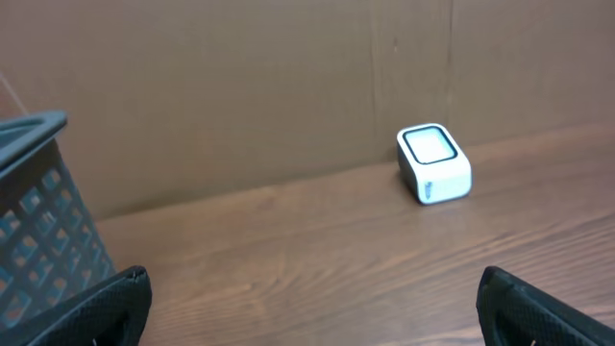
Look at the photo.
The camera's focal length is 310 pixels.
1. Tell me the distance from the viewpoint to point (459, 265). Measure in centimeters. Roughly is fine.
Around 40 centimeters.
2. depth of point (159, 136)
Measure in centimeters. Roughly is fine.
Close to 60 centimeters.
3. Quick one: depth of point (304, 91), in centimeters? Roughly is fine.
Depth: 58 centimeters.
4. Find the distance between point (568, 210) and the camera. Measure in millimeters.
Maybe 449 millimeters.
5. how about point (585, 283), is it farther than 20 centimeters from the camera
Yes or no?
Yes.
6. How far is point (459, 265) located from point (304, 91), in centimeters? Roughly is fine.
The distance is about 38 centimeters.
